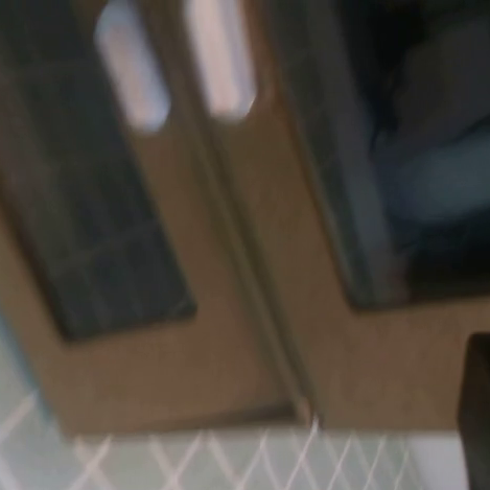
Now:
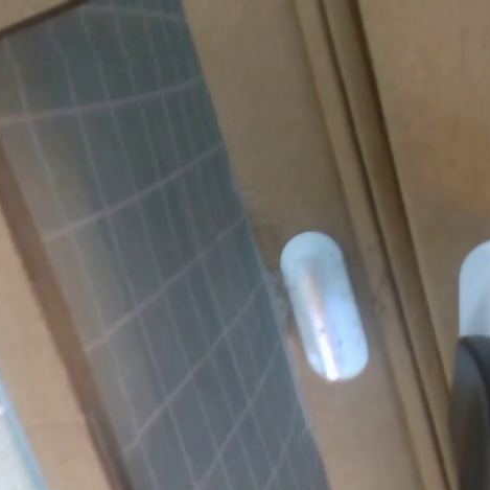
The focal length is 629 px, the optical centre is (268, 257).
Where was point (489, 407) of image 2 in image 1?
on the gripper
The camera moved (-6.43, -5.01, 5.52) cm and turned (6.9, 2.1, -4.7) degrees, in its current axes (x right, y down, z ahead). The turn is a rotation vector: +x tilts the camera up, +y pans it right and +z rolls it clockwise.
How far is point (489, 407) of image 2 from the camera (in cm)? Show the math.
Match in image 1: it moves with the camera, so can't triangulate
Depth ≈ 8.4 cm
